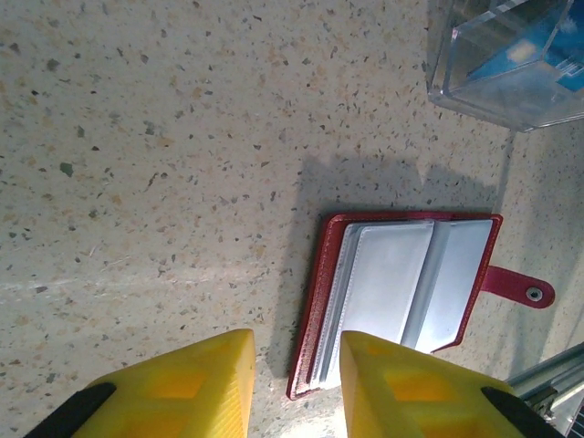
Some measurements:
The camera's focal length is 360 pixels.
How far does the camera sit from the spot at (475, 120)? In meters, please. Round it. around 0.20 m
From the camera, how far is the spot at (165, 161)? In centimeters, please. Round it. around 12 cm
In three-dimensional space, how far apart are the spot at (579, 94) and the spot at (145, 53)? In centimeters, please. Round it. around 22 cm
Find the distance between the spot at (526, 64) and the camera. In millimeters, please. around 165 mm
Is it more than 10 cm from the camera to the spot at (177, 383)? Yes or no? no
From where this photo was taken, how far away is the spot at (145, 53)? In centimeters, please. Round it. around 11 cm
